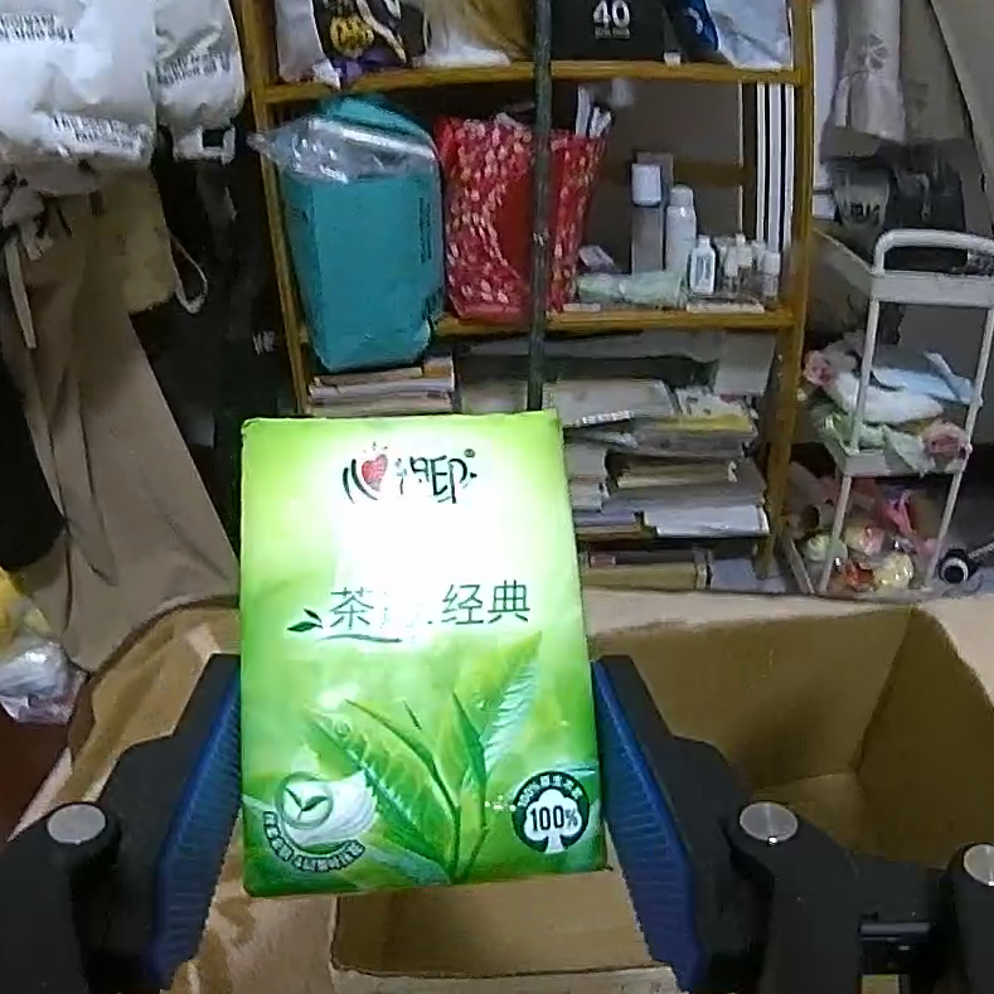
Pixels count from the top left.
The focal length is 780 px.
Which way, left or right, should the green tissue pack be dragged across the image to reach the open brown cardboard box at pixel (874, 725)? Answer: Right
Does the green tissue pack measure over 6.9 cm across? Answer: No
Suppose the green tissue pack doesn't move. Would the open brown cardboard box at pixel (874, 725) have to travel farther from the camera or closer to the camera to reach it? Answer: Closer
